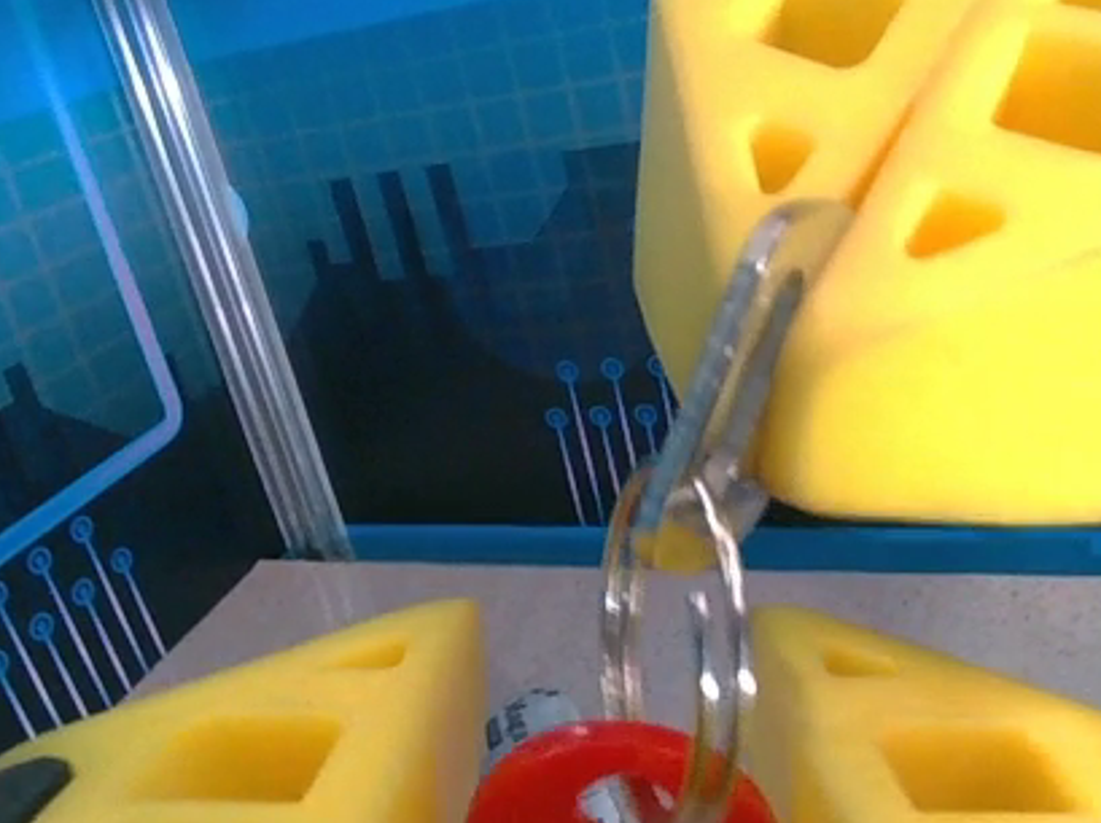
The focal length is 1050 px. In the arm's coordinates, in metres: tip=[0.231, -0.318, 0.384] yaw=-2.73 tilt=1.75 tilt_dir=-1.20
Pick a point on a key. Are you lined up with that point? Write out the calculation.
Key: pixel (738, 359)
Going straight down, the gripper lands at: (630, 736)
Error right in the image: about 0.015 m
Error up in the image: about -0.021 m, ignoring height (the point only appears above the landing spot because of the viewpoint)
Image right, in the arm's axes = (cos(yaw), sin(yaw)) = (cos(-2.73), sin(-2.73)) = (-0.916, -0.400)
Image up, in the arm's axes = (-sin(yaw), cos(yaw)) = (0.400, -0.916)
Move = error right * image right + error up * image up = 0.015 * (-0.916, -0.400) + (-0.021) * (0.400, -0.916) = (-0.022, 0.013) m
New position = tip + move = (0.231, -0.318) + (-0.022, 0.013) = (0.209, -0.305) m
Distance to move = sqrt((-0.022)^2 + 0.013^2) = 0.026 m
Lined up (within 0.02 m)? 0.026 >= 0.02, so no
